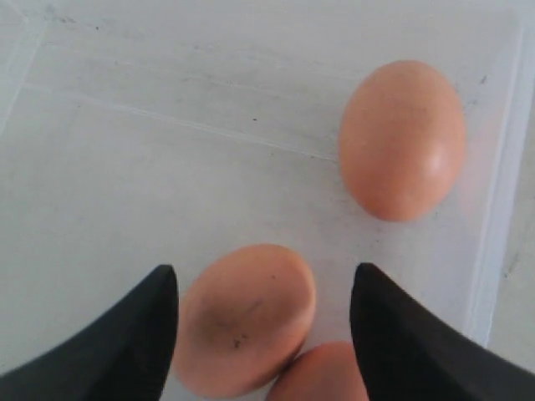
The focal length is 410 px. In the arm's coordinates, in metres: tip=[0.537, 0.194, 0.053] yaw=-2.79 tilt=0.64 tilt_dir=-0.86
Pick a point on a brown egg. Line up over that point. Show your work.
Brown egg: pixel (402, 149)
Spot straight below the gripper: (269, 293)
Offset right in the picture ~ 0.042 m
Offset up in the picture ~ 0.045 m
Picture right, in the arm's axes = (cos(yaw), sin(yaw)) = (cos(-2.79), sin(-2.79)) = (-0.939, -0.344)
Picture up, in the arm's axes = (-sin(yaw), cos(yaw)) = (0.344, -0.939)
Move = offset right * picture right + offset up * picture up = 0.042 * (-0.939, -0.344) + 0.045 * (0.344, -0.939) = (-0.024, -0.057) m
Target = tip + move = (0.537, 0.194) + (-0.024, -0.057) = (0.513, 0.137) m
Length of the move = sqrt((-0.024)**2 + (-0.057)**2) = 0.062 m
Lined up before moving (within 0.02 m)? 0.062 >= 0.02, so no
